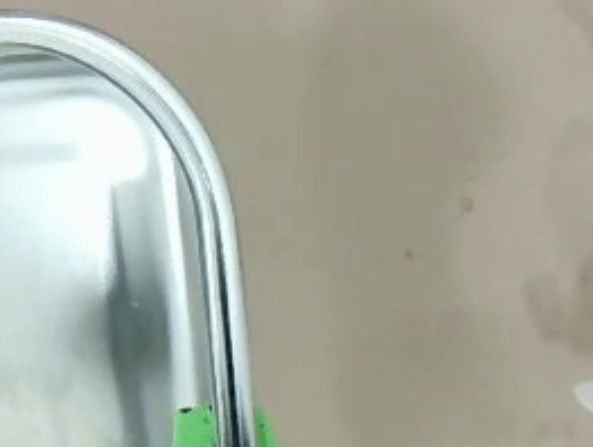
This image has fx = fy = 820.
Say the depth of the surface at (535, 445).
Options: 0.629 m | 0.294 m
0.294 m

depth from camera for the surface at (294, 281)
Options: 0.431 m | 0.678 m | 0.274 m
0.274 m

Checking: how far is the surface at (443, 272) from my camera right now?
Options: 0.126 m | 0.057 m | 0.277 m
0.277 m

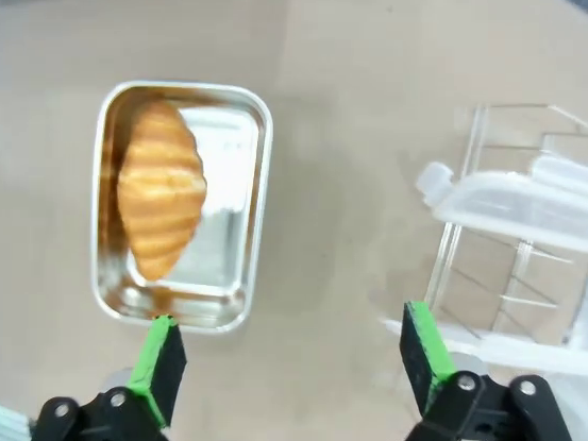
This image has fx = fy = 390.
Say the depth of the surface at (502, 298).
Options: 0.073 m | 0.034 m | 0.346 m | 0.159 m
0.346 m

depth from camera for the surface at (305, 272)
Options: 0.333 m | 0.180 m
0.333 m

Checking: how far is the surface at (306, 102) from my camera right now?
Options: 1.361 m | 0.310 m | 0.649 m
0.310 m

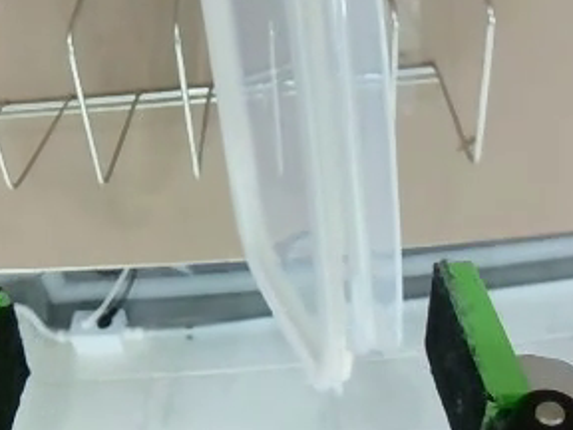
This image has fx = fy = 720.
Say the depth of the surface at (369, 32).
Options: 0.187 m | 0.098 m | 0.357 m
0.187 m

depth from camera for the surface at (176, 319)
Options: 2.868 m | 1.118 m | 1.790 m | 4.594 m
1.790 m

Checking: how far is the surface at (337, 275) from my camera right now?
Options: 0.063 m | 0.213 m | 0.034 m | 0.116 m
0.213 m

